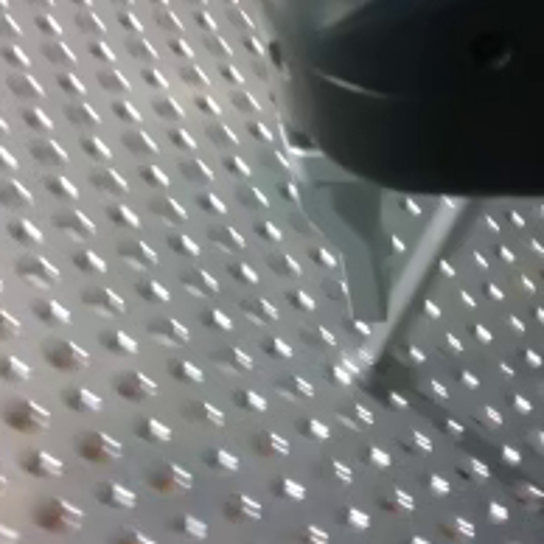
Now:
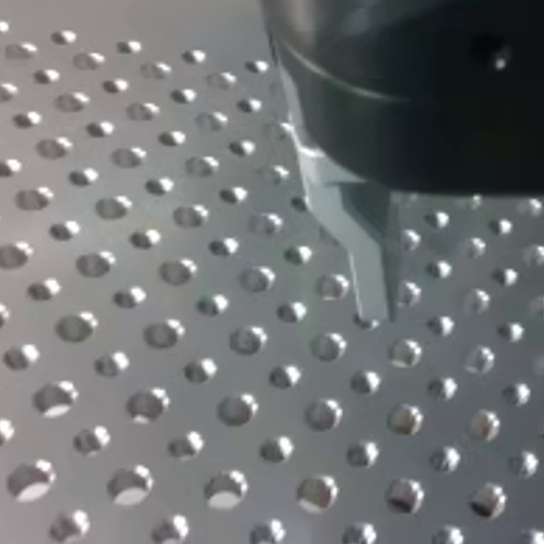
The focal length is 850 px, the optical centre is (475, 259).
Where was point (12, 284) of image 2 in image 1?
[186, 13]
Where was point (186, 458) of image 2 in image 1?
[253, 138]
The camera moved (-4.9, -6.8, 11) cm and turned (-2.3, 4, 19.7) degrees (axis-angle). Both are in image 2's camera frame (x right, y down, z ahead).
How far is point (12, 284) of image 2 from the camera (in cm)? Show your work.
Match in image 1: (186, 13)
Lens distortion: small
Without the rotation = (186, 13) rotated by (2.3, -4, -19.7) degrees = (40, 96)
Parallax in y = 96 - 284 = -188 px
Pixels from centre = 96 - 259 = -163 px
Depth = (focal length * move down - pixels from centre * move ahead) / parallax = (850 * (-6.8) - (-163) * 11) / (-188) = (-5780 - (-1793)) / (-188) = -3987 / (-188) = 21.2 cm
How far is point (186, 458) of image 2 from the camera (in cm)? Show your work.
Match in image 1: (253, 138)
Lens distortion: small
Without the rotation = (253, 138) rotated by (2.3, -4, -19.7) degrees = (153, 195)
Parallax in y = 195 - 458 = -263 px
Pixels from centre = 195 - 259 = -64 px
Depth = (focal length * move down - pixels from centre * move ahead) / parallax = (850 * (-6.8) - (-64) * 11) / (-263) = (-5780 - (-704)) / (-263) = -5076 / (-263) = 19.3 cm
